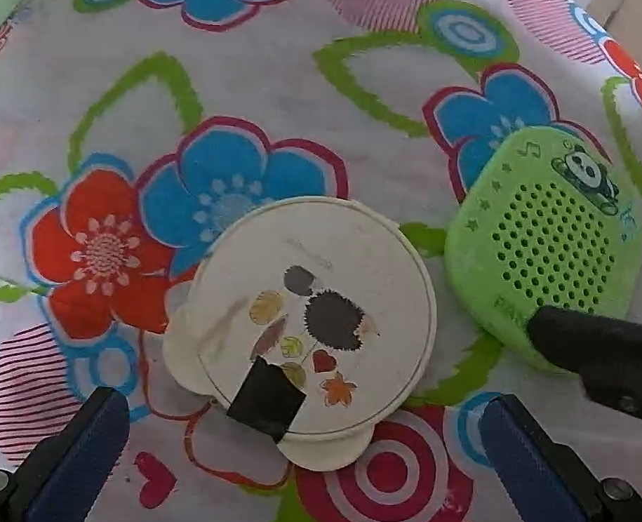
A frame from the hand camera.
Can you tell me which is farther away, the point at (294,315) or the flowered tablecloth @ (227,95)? The flowered tablecloth @ (227,95).
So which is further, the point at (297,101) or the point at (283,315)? The point at (297,101).
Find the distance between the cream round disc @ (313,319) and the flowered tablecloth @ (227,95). 96 millimeters.
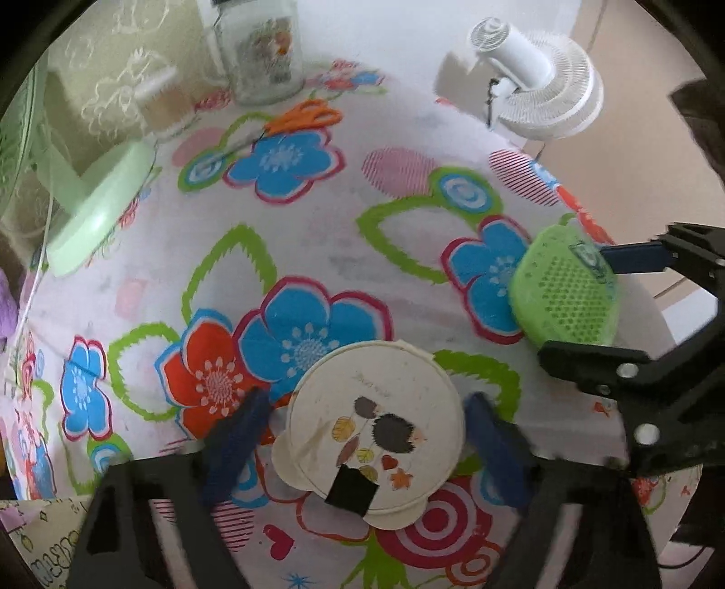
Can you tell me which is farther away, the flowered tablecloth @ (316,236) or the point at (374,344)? The flowered tablecloth @ (316,236).
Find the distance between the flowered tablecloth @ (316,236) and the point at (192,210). 98 millimeters.
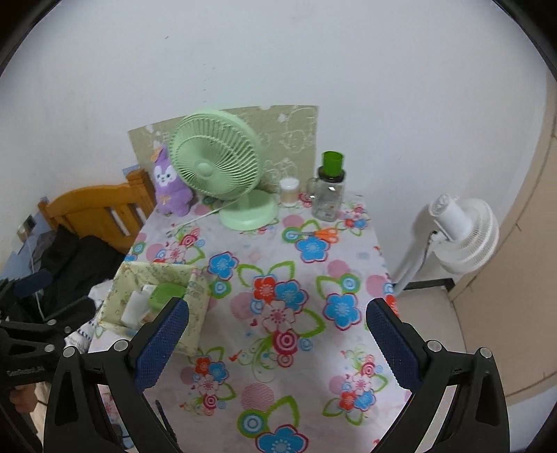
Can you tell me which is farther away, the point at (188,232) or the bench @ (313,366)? The point at (188,232).
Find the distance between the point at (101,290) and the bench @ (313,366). 784 millimeters.
